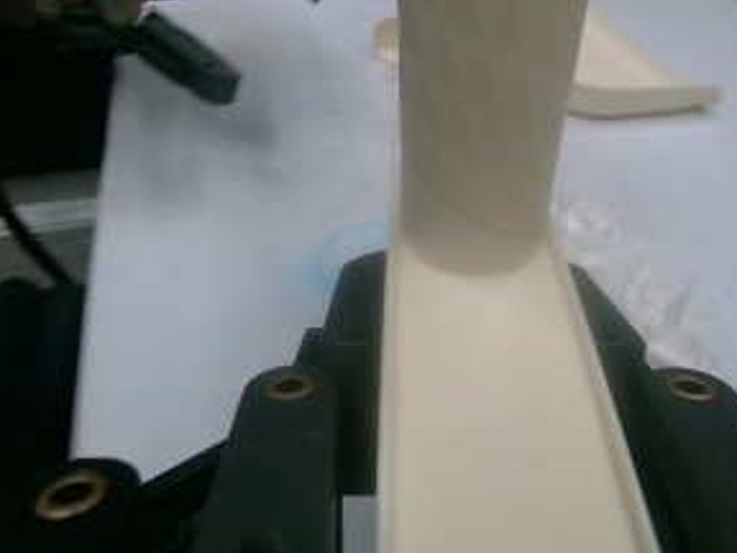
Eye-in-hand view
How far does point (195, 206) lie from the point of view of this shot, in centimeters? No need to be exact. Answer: 25 cm
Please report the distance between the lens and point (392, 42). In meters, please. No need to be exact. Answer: 0.34 m
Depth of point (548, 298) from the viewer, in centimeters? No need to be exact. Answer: 9 cm
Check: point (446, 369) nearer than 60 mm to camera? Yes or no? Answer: No
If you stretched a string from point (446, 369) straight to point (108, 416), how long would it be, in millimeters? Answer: 135 mm
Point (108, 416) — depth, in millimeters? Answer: 174 mm
